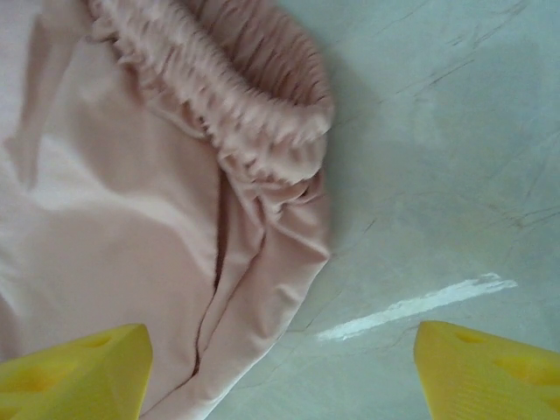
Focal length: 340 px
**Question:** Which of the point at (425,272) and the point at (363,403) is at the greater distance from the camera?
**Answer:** the point at (363,403)

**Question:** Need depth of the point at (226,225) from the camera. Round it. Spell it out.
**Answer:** six inches

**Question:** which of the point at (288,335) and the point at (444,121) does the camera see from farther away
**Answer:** the point at (288,335)

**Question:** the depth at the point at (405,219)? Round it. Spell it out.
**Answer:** five inches

